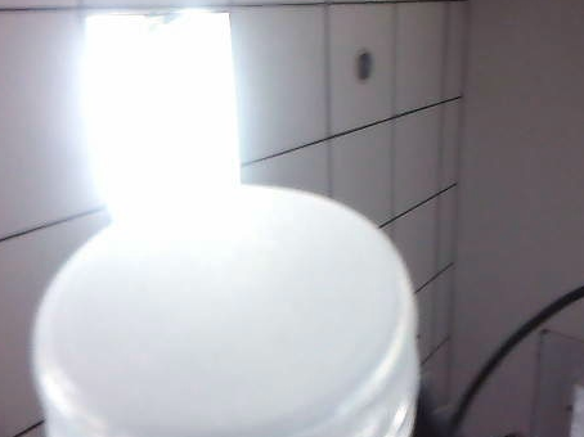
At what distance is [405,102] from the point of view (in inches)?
109.25

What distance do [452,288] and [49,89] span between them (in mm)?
2683

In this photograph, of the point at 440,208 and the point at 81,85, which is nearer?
the point at 81,85

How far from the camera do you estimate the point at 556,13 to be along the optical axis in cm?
275.6

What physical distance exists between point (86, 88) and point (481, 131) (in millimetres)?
2228

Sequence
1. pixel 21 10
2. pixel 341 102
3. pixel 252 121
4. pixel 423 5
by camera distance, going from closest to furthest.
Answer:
pixel 21 10 < pixel 252 121 < pixel 341 102 < pixel 423 5

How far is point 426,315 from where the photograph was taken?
3.36 metres

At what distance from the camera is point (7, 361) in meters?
1.54

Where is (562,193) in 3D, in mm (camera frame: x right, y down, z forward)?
(1414, -131, 2997)

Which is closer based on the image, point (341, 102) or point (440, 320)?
point (341, 102)

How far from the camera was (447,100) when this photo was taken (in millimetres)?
3064

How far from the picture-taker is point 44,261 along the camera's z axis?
1558 mm

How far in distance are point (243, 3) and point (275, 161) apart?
0.57 metres

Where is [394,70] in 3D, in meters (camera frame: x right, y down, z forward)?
(0.470, -0.683, 2.646)

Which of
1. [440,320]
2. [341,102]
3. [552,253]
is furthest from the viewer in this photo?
[440,320]

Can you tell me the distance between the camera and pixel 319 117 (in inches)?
91.64

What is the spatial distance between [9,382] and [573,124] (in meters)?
2.65

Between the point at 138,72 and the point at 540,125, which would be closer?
the point at 138,72

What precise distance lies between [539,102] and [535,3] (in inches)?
19.14

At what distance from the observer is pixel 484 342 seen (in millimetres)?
3531

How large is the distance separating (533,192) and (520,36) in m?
0.82

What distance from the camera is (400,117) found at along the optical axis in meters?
2.77

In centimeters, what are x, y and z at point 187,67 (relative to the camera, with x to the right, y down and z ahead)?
(-32.1, -46.4, 179.9)
